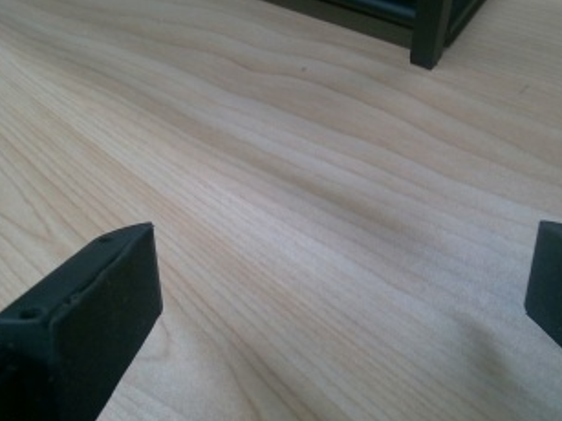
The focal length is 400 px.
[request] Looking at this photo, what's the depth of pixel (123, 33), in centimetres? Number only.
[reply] 20.9
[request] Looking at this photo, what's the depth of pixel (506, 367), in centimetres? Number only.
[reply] 9.9
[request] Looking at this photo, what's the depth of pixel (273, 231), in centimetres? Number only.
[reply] 13.2
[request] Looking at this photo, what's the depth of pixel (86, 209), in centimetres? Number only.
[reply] 15.1
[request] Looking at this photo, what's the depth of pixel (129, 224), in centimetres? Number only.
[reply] 14.4
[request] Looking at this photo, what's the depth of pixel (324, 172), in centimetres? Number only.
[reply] 13.9
